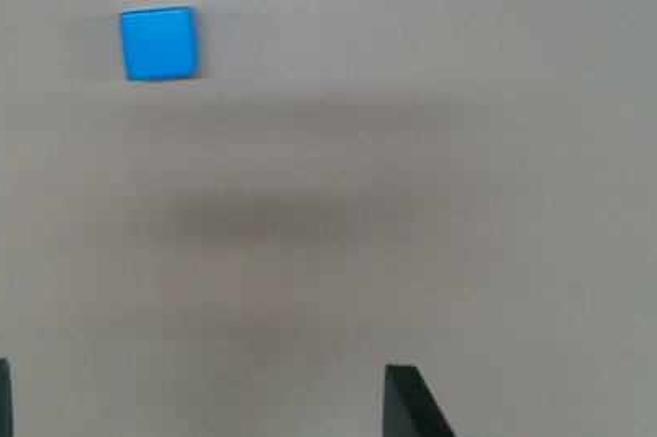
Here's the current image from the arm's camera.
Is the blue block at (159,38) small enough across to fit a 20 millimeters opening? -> no
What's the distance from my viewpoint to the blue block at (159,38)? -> approx. 0.463 meters
